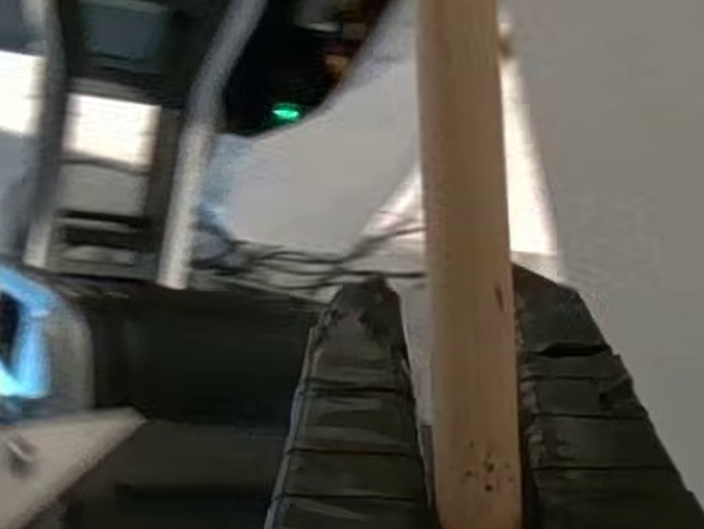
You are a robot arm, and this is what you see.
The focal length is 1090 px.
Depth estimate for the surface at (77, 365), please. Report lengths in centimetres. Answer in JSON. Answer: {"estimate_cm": 48.0}
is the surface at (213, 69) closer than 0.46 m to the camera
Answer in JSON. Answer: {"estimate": false}
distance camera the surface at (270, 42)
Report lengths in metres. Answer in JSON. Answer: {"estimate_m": 0.820}
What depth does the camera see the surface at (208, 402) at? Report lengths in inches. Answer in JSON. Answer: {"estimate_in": 19.3}
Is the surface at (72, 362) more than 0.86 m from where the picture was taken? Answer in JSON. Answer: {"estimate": false}
